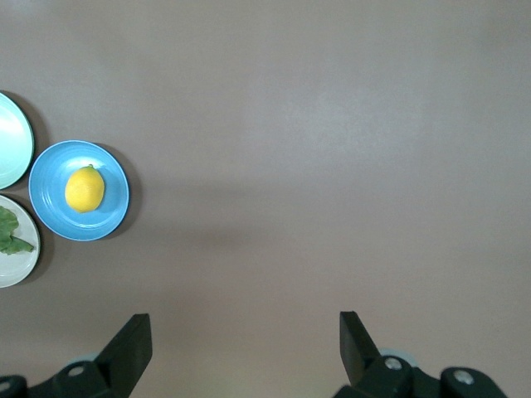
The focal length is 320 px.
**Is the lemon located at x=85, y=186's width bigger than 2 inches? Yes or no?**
yes

